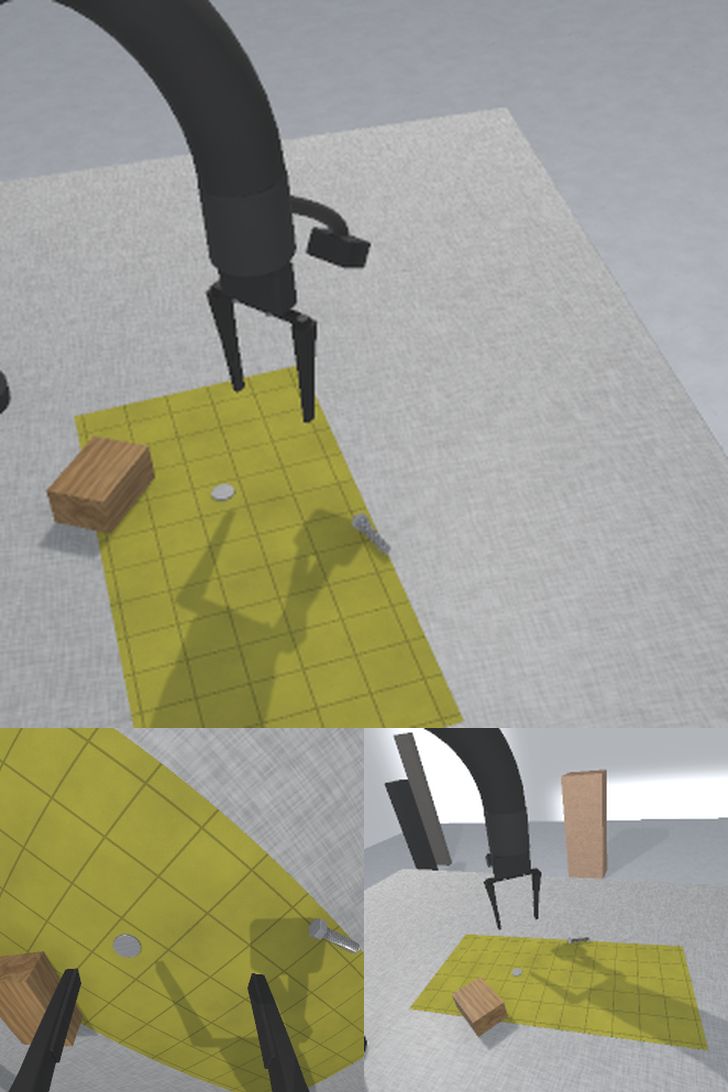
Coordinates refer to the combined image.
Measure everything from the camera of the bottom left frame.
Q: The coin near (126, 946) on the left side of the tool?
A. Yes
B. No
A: A.
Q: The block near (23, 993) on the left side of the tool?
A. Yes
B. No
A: A.
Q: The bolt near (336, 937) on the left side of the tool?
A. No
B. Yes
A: A.
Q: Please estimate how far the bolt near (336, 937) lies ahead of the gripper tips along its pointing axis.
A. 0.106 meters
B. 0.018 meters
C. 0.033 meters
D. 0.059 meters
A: D.
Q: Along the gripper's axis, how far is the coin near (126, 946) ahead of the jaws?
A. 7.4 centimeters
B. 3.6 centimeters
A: A.
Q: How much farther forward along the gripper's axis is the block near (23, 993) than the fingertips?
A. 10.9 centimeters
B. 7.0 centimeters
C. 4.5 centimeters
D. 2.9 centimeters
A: C.
